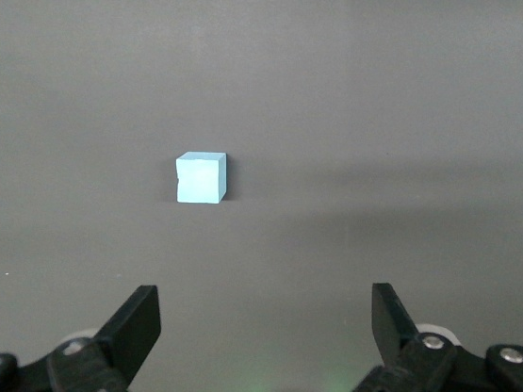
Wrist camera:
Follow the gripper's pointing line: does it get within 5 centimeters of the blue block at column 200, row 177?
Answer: No.
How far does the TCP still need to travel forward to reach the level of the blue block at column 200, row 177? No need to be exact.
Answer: 34 centimeters.
